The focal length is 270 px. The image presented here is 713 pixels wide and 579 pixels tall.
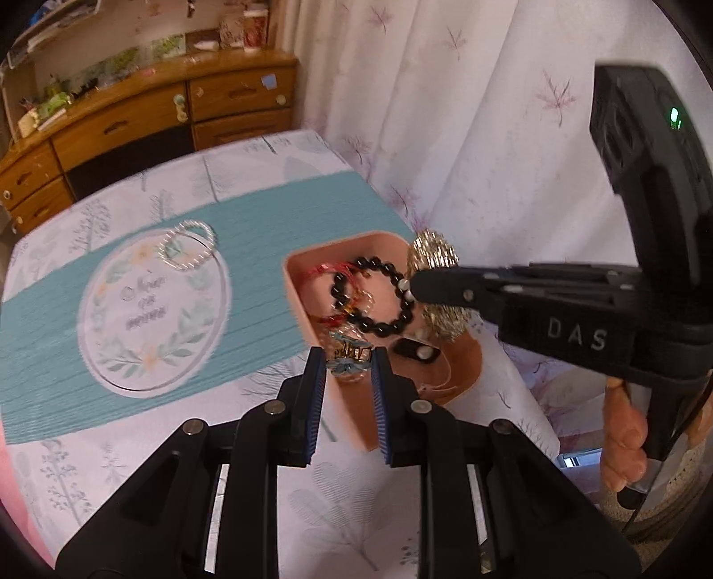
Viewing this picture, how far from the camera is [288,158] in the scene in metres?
0.40

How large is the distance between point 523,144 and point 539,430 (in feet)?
1.13

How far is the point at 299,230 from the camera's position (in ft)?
1.05

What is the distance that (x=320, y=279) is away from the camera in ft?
0.93

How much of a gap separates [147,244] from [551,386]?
605 millimetres

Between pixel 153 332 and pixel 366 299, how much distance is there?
0.22 metres

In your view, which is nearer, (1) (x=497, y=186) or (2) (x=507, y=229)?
(1) (x=497, y=186)

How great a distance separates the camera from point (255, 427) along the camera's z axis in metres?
0.07

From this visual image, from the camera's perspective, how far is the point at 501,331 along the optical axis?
0.267 feet

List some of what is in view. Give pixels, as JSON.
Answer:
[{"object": "pearl bracelet", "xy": [187, 245]}, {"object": "black bead bracelet", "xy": [379, 298]}]

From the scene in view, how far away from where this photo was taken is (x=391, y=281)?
0.29 m

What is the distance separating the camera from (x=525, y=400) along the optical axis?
245 millimetres

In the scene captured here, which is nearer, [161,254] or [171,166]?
[161,254]

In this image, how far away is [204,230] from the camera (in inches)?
11.63

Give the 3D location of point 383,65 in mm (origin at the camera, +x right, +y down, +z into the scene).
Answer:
(66, -430, 422)

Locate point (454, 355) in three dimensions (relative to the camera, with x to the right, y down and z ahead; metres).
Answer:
(0.100, 0.073, 0.243)

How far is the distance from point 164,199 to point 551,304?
42.7 centimetres

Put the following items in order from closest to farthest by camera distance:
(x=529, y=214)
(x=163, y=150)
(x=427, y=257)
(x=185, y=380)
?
(x=427, y=257)
(x=185, y=380)
(x=529, y=214)
(x=163, y=150)
